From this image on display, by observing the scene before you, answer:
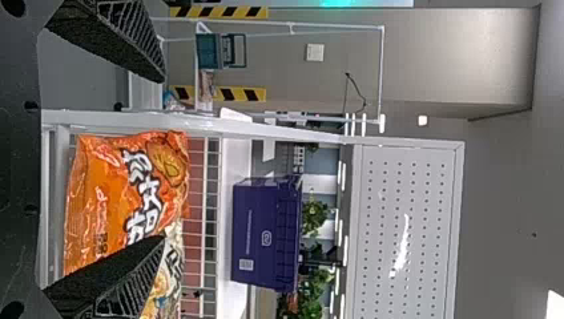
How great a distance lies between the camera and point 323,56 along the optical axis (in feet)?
7.015

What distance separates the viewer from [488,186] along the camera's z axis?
7.967 ft

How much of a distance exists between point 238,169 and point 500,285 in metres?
2.249

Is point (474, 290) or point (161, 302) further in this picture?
point (474, 290)

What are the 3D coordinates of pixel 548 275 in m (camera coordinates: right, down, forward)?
(1.652, 0.729, 1.773)

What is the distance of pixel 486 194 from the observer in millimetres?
2451

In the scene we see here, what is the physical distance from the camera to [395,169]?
20.13 inches

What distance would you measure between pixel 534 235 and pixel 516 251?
0.217m

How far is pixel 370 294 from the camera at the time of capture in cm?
52.6

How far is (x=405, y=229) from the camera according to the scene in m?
0.516

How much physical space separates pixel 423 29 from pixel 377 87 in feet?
1.675

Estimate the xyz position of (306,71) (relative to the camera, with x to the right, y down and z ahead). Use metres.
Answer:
(0.184, -0.657, 2.164)

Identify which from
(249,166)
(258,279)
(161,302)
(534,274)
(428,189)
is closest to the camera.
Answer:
(161,302)

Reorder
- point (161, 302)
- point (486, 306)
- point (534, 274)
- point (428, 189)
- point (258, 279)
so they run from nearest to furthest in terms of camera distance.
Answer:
point (161, 302) → point (428, 189) → point (258, 279) → point (534, 274) → point (486, 306)

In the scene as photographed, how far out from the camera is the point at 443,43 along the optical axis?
2028mm

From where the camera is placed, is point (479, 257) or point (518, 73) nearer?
point (518, 73)

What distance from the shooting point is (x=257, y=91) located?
222.1 centimetres

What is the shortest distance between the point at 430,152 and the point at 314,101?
176.8 centimetres

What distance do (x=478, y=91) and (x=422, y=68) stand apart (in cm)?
41.5

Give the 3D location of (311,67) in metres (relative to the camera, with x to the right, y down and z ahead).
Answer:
(0.223, -0.684, 2.156)

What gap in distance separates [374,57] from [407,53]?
0.235 metres

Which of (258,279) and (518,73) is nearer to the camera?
(258,279)

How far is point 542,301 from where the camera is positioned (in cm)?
181.6
